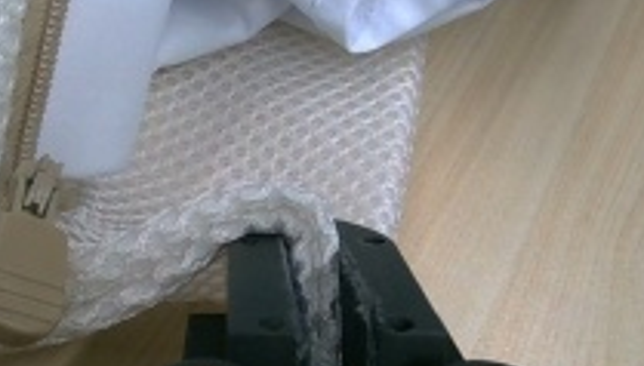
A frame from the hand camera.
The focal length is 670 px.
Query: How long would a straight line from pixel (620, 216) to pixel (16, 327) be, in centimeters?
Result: 13.8
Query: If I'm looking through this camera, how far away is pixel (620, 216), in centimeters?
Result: 16.8
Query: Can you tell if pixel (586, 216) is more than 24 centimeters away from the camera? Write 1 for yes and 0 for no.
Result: 0
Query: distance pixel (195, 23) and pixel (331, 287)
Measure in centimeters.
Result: 7.7
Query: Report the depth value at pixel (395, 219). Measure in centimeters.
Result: 14.6
